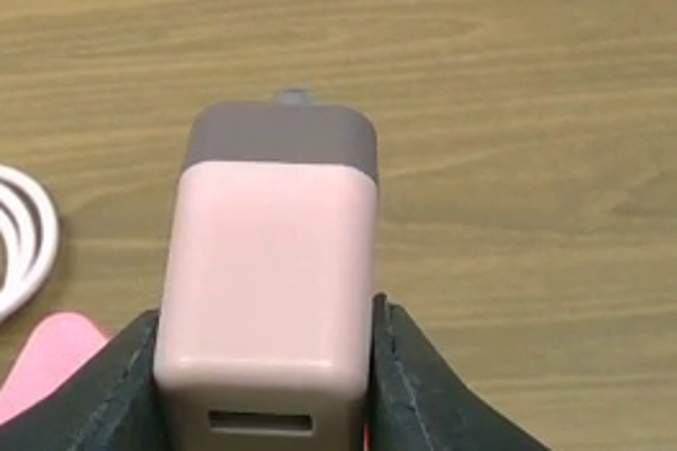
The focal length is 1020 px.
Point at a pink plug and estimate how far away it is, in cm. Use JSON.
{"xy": [270, 252], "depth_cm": 12.5}
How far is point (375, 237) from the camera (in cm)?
13.1
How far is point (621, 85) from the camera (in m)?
0.45
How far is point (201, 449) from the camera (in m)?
0.13
